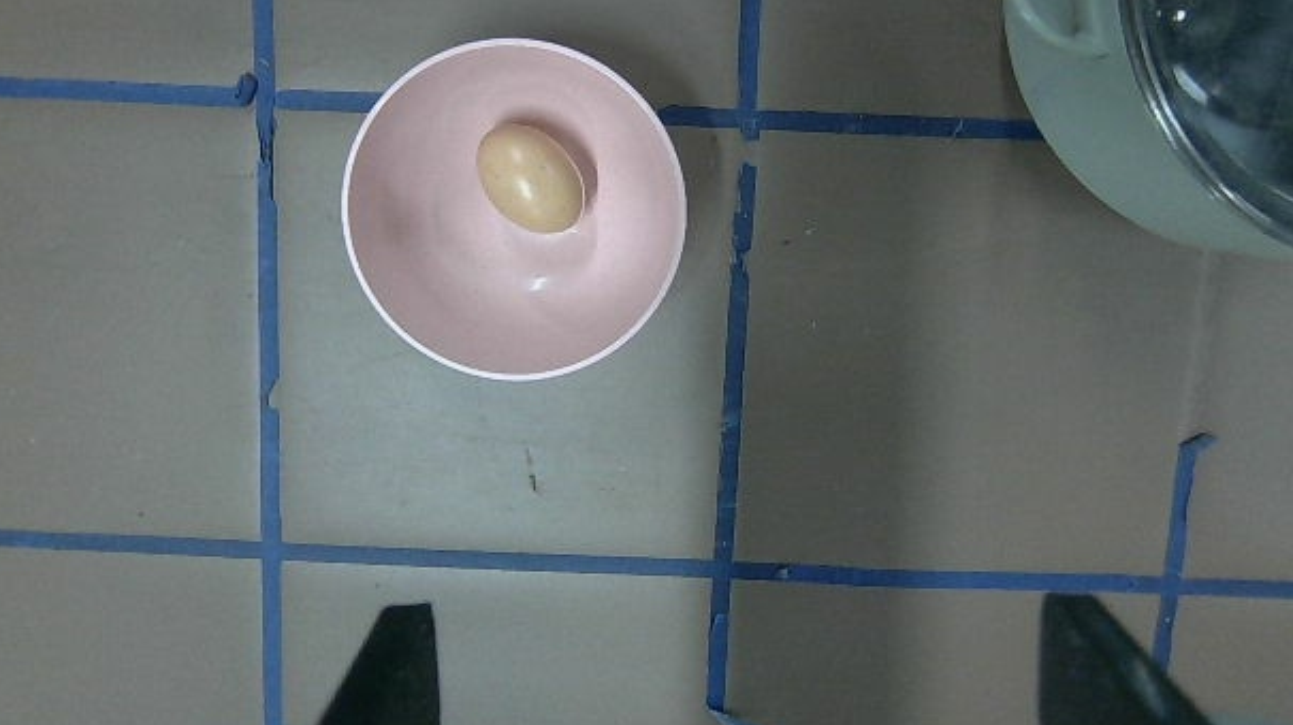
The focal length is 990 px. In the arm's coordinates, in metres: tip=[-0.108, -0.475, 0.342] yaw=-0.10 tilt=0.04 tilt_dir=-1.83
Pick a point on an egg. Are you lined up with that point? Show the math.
Egg: pixel (532, 182)
Going straight down, the gripper lands at: (683, 285)
Gap right in the picture ≈ -0.070 m
Gap up in the picture ≈ 0.055 m
Picture right, in the arm's axes = (cos(yaw), sin(yaw)) = (cos(-0.10), sin(-0.10)) = (0.995, -0.100)
Picture up, in the arm's axes = (-sin(yaw), cos(yaw)) = (0.100, 0.995)
Move = gap right × picture right + gap up × picture up = -0.070 × (0.995, -0.100) + 0.055 × (0.100, 0.995) = (-0.064, 0.062) m
Goal = tip + move = (-0.108, -0.475) + (-0.064, 0.062) = (-0.172, -0.413) m
Distance to move = √((-0.064)² + 0.062²) = 0.089 m
Lined up (within 0.02 m)? 0.089 ≥ 0.02, so no
